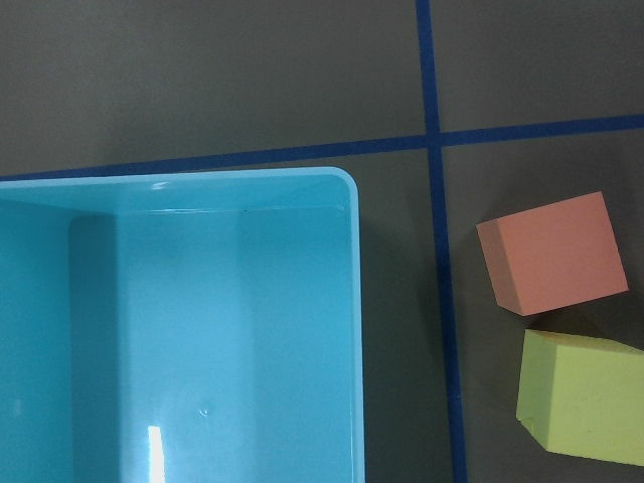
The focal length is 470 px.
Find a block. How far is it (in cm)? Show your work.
Location: (550, 256)
Opposite edges: (539, 207), (565, 306)
Span in pixels = √((565 − 539)² + (306 − 207)²) = 102 px
Physical span ≈ 6.1 cm
Distance from the camera = focal length × physical span / span in pixels = 470 × 6.1 / 102 = 28.1 cm
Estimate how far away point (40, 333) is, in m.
0.343
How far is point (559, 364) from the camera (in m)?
0.281
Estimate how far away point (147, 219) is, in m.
0.365
